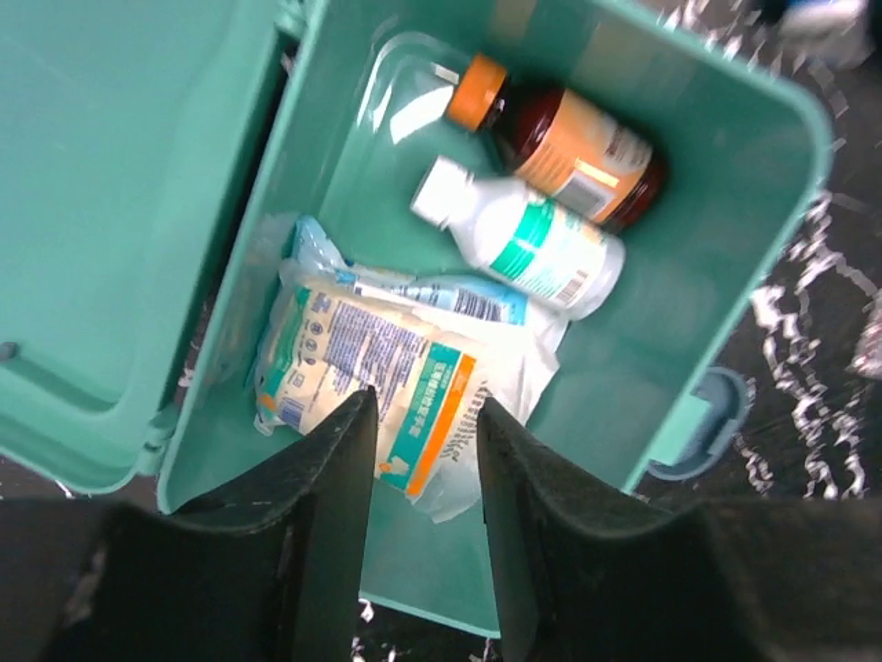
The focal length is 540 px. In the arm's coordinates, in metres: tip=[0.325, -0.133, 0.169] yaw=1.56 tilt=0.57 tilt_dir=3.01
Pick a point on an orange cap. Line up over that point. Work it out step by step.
Orange cap: pixel (483, 82)
Spot straight below the gripper: (412, 313)
Gap right in the picture: about 0.031 m
Gap up in the picture: about 0.097 m
Picture right, in the arm's axes = (cos(yaw), sin(yaw)) = (cos(1.56), sin(1.56)) = (0.011, 1.000)
Picture up, in the arm's axes = (-sin(yaw), cos(yaw)) = (-1.000, 0.011)
Move = gap right * picture right + gap up * picture up = 0.031 * (0.011, 1.000) + 0.097 * (-1.000, 0.011) = (-0.097, 0.032) m
Target = tip + move = (0.325, -0.133) + (-0.097, 0.032) = (0.228, -0.101) m
Length of the move = sqrt((-0.097)^2 + 0.032^2) = 0.102 m
Lined up to begin with (within 0.02 m)? 0.102 >= 0.02, so no
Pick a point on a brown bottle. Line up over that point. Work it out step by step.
Brown bottle: pixel (556, 141)
Spot straight below the gripper: (412, 313)
Gap right in the picture: about 0.061 m
Gap up in the picture: about 0.073 m
Picture right, in the arm's axes = (cos(yaw), sin(yaw)) = (cos(1.56), sin(1.56)) = (0.011, 1.000)
Picture up, in the arm's axes = (-sin(yaw), cos(yaw)) = (-1.000, 0.011)
Move = gap right * picture right + gap up * picture up = 0.061 * (0.011, 1.000) + 0.073 * (-1.000, 0.011) = (-0.072, 0.062) m
Target = tip + move = (0.325, -0.133) + (-0.072, 0.062) = (0.253, -0.071) m
Length of the move = sqrt((-0.072)^2 + 0.062^2) = 0.095 m
Lined up to begin with (within 0.02 m)? 0.095 >= 0.02, so no
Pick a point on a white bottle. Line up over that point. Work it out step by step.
White bottle: pixel (513, 233)
Spot straight below the gripper: (412, 313)
Gap right in the picture: about 0.045 m
Gap up in the picture: about 0.033 m
Picture right, in the arm's axes = (cos(yaw), sin(yaw)) = (cos(1.56), sin(1.56)) = (0.011, 1.000)
Picture up, in the arm's axes = (-sin(yaw), cos(yaw)) = (-1.000, 0.011)
Move = gap right * picture right + gap up * picture up = 0.045 * (0.011, 1.000) + 0.033 * (-1.000, 0.011) = (-0.033, 0.045) m
Target = tip + move = (0.325, -0.133) + (-0.033, 0.045) = (0.292, -0.088) m
Length of the move = sqrt((-0.033)^2 + 0.045^2) = 0.056 m
Lined up to begin with (within 0.02 m)? 0.056 >= 0.02, so no
